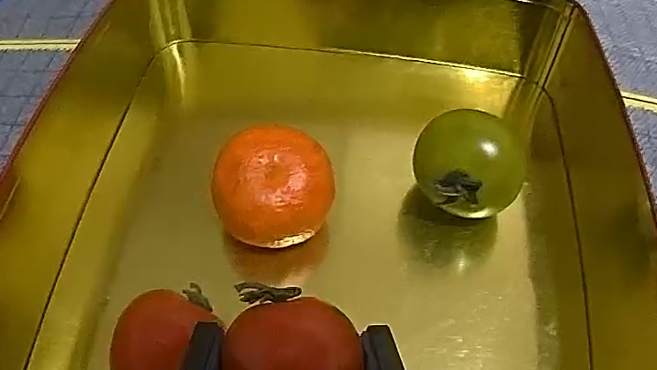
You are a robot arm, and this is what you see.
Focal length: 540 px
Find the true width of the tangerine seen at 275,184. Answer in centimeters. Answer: I'd estimate 3.7 centimeters.
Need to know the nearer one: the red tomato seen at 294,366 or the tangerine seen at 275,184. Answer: The red tomato is the nearer one.
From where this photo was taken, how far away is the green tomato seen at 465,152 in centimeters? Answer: The camera is 15.7 centimeters from the green tomato seen at 465,152.
